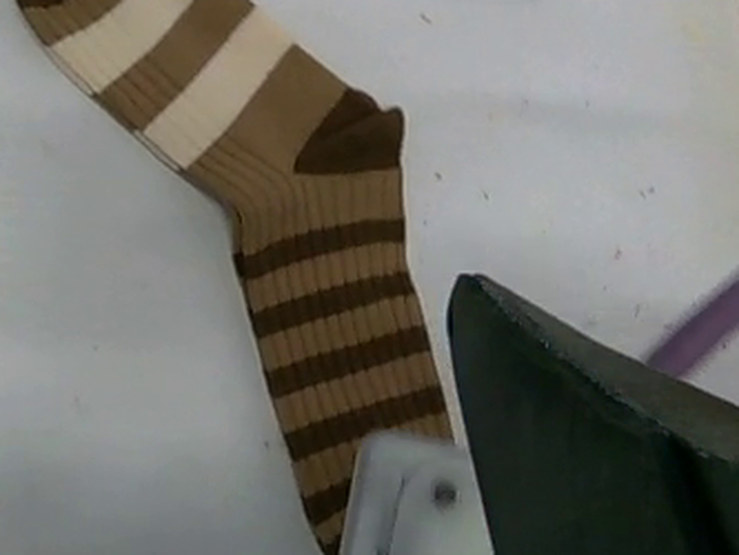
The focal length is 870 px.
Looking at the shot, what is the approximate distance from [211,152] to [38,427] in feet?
0.42

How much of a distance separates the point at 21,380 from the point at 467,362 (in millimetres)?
224

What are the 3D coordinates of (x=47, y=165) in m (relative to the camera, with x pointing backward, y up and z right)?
(-0.324, 0.043, -0.125)

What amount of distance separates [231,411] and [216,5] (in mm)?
167

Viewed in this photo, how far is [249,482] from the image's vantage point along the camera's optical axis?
1.159 feet

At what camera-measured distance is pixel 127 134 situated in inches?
13.33

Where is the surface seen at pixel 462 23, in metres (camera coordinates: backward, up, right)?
(-0.417, 0.122, 0.044)

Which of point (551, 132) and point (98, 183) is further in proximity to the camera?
point (551, 132)

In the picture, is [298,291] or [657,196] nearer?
[298,291]

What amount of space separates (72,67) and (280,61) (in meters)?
0.09

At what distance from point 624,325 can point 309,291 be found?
0.17 meters

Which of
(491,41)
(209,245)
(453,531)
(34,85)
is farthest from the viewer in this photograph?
(491,41)

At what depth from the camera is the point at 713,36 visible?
491mm

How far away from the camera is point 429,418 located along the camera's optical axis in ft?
1.25

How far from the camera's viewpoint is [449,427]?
0.39 m

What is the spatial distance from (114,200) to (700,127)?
0.31m

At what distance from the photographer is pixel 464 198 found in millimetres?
409

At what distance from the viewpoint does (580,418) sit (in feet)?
0.33

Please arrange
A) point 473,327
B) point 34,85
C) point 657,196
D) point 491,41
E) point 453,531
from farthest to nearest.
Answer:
point 657,196 → point 491,41 → point 34,85 → point 453,531 → point 473,327

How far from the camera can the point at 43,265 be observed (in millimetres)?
321

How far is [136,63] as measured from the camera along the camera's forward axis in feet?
1.10

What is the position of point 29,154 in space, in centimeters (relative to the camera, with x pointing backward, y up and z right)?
(-32.1, 4.7, -13.2)
